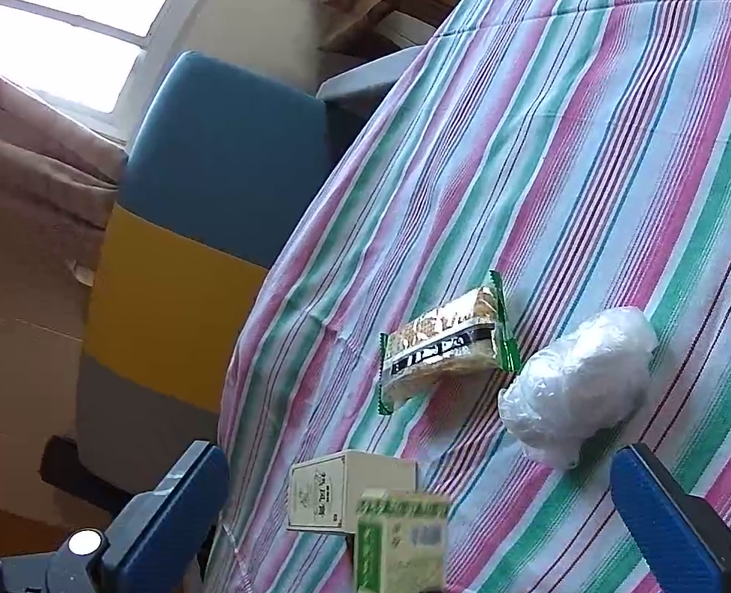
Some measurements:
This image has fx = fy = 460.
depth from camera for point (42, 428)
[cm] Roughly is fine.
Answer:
121
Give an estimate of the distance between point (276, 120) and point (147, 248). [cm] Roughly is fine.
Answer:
39
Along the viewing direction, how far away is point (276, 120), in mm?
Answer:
908
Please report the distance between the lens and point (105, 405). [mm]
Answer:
1031
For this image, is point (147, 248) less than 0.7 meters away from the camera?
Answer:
No.
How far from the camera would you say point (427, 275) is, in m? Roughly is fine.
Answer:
0.34
